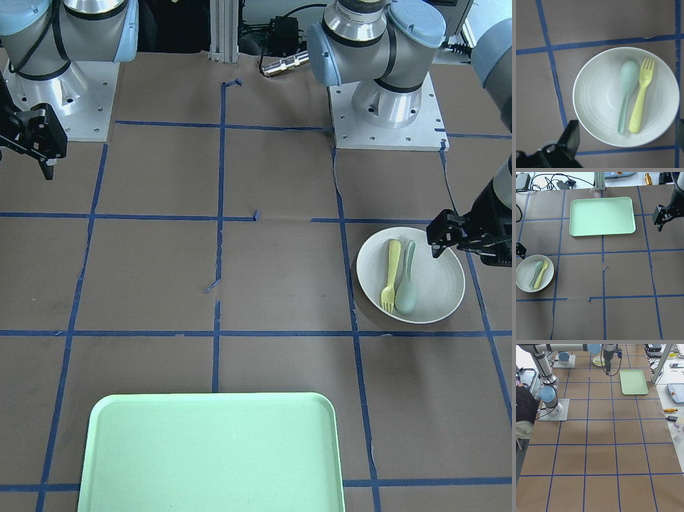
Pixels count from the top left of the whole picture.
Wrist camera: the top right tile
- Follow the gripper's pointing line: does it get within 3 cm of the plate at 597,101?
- no
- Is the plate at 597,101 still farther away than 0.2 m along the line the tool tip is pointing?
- no
